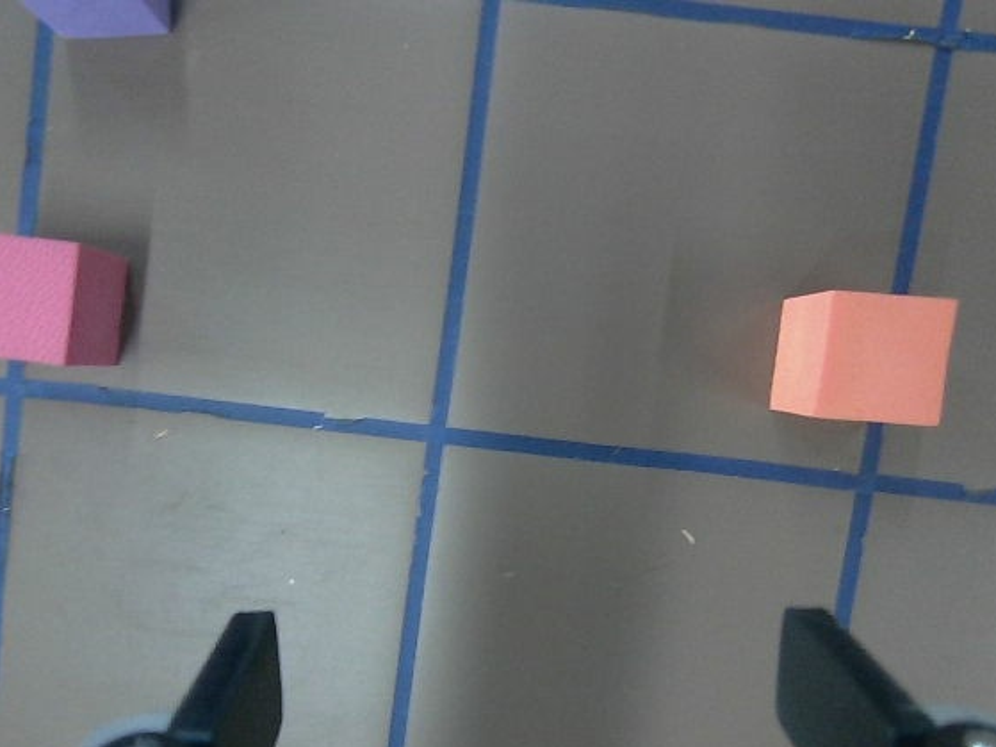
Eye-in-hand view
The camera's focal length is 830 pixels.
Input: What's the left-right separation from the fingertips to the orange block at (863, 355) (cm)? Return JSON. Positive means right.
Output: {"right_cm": 17.2}
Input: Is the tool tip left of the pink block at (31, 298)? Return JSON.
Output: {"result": false}
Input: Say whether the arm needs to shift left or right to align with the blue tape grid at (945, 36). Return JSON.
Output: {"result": "right"}
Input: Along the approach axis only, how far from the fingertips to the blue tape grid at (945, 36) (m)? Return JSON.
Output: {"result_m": 0.330}
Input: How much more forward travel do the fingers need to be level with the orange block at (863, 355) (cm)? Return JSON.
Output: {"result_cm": 25.3}
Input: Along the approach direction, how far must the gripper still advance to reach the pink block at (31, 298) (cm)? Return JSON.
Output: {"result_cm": 25.4}
